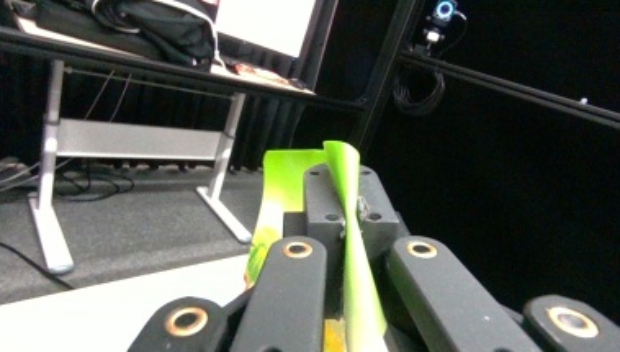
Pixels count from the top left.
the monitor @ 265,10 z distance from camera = 156.5 centimeters
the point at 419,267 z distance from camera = 6.7 centimeters
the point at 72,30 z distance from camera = 86.0 centimeters
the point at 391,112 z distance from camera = 157.0 centimeters
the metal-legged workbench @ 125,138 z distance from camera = 149.0 centimeters
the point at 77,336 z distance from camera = 27.8 centimeters
